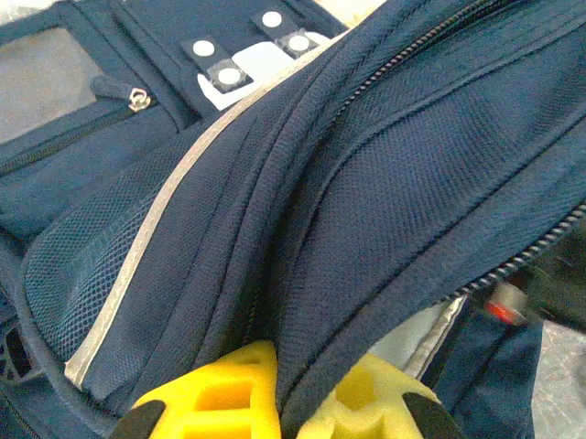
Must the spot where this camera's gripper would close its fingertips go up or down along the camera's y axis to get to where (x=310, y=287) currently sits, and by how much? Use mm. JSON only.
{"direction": "up", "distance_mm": 22}

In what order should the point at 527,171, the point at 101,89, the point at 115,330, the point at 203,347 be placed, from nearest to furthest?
the point at 527,171 < the point at 203,347 < the point at 115,330 < the point at 101,89

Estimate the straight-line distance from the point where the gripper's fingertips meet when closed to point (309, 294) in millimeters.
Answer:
34

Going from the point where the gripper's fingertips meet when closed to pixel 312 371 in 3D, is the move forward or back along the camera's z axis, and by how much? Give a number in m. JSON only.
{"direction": "back", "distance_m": 0.035}

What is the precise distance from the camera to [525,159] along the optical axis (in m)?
0.059

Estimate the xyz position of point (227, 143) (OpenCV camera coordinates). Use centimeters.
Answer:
(-1.7, -2.1, 9.8)

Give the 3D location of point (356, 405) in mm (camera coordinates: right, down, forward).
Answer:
(12, 33, 63)

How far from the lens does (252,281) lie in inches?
3.13

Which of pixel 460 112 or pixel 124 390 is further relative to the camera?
pixel 124 390

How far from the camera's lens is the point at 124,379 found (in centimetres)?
9.8

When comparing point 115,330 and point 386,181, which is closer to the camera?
point 386,181

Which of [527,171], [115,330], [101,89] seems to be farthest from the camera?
[101,89]

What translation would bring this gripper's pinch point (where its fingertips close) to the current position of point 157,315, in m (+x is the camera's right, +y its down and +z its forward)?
(-0.037, -0.009, 0.004)

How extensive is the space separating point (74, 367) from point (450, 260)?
0.108 m

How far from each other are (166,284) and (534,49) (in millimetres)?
100

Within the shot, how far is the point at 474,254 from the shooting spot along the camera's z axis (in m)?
0.055

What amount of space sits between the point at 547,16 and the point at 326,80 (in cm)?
4.6

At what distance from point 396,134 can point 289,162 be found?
2.2cm

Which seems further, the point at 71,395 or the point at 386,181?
the point at 71,395

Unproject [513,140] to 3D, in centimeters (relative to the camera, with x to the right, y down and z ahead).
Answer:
(3.9, -1.4, 6.2)

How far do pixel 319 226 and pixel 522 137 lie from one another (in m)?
0.039

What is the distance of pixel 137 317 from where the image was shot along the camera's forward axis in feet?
0.328

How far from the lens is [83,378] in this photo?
10.4 cm

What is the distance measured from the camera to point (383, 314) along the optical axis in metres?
0.056

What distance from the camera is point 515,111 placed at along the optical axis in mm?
65

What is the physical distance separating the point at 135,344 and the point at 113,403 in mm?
19

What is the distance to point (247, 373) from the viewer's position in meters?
0.071
